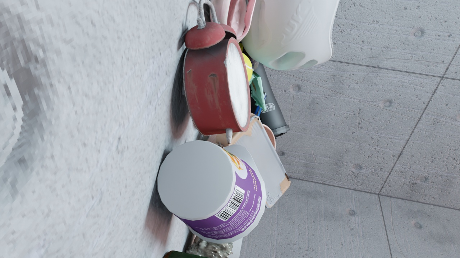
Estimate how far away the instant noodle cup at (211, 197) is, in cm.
39.2
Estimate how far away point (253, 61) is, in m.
0.785
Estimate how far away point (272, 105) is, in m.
0.880
